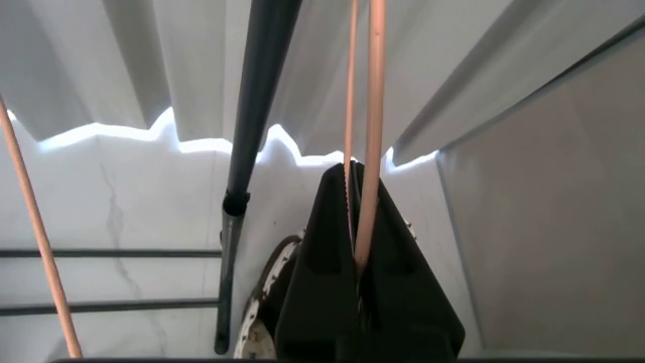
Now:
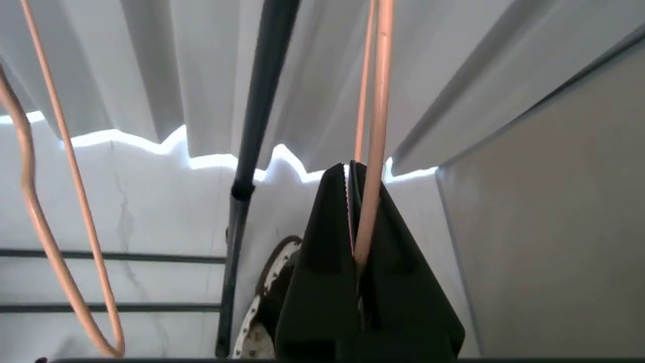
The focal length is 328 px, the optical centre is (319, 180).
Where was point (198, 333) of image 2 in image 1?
[195, 330]
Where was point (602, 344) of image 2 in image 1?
[605, 334]
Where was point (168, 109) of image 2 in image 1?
[154, 93]
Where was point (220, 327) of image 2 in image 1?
[218, 323]
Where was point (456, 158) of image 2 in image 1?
[457, 141]
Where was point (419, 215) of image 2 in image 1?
[420, 201]
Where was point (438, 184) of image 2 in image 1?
[439, 168]
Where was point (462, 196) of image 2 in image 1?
[463, 181]
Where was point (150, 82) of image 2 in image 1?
[133, 69]
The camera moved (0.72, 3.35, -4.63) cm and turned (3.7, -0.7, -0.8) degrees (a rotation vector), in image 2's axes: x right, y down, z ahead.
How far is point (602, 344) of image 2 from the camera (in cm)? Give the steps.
In image 1: (605, 334)
Lens distortion: too large to triangulate
Estimated depth ≈ 86.2 cm
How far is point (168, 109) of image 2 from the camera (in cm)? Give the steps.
In image 1: (154, 93)
Lens distortion: small
With the camera's turn undone = (154, 93) rotated by (-3.7, 0.7, 0.8) degrees = (162, 114)
Disparity in x = 162 - 168 = -6 px, too small to triangulate
Estimated depth ≈ 97.0 cm
